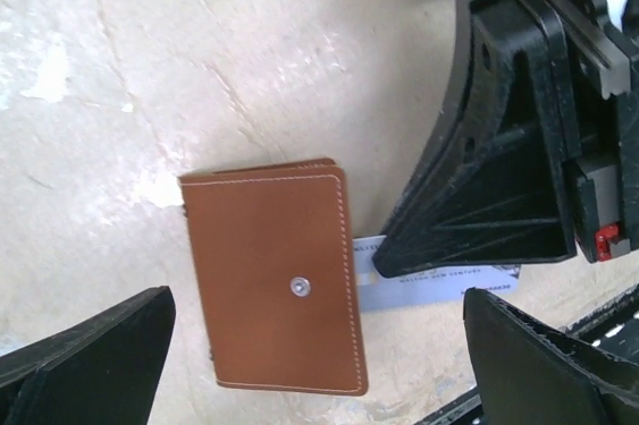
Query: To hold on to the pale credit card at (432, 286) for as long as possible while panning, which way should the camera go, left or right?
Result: right
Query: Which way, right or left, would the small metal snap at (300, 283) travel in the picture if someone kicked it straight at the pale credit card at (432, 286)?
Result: right
